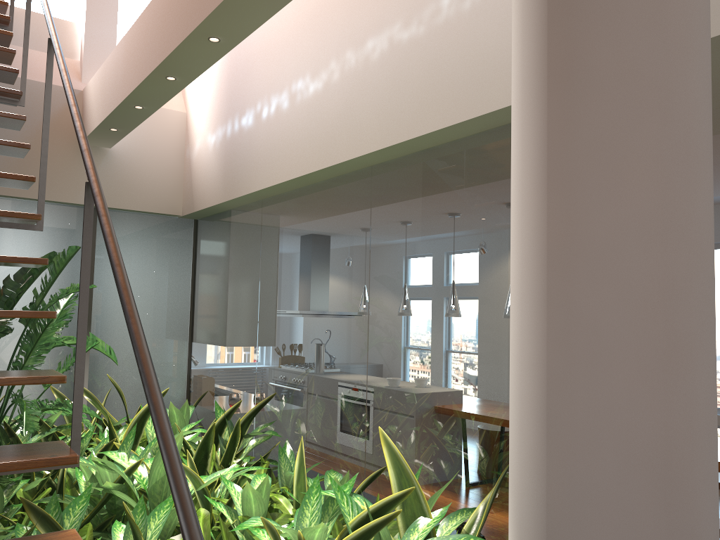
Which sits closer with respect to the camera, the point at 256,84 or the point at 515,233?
the point at 515,233

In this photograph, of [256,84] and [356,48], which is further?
[256,84]

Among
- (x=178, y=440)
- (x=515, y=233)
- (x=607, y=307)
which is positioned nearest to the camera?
(x=607, y=307)

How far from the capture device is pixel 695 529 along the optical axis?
0.91 metres

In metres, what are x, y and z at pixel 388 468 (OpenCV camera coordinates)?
(0.09, 0.64, 2.00)

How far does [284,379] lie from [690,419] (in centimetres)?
293

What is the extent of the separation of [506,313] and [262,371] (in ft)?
6.62

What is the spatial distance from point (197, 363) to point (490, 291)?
10.0 feet

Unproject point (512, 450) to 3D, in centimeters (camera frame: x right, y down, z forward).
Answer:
(26, 31, 106)

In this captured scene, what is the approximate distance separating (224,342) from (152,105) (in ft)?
5.54

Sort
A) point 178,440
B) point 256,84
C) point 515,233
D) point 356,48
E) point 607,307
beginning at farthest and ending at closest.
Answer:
point 256,84, point 356,48, point 178,440, point 515,233, point 607,307

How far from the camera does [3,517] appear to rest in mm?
2466

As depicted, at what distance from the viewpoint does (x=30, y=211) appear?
4.33 metres

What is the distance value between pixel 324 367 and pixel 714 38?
7.59 feet

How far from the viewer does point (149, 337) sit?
15.6ft

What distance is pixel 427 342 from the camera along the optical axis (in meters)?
2.66

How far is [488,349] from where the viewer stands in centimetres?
238

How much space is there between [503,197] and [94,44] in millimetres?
3625

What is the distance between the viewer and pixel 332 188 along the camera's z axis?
336 cm

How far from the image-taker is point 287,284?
3708 millimetres

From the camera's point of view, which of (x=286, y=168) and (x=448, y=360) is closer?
(x=448, y=360)

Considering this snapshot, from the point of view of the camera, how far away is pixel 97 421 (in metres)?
4.30

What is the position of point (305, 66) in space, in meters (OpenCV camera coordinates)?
(-0.30, -1.11, 3.39)
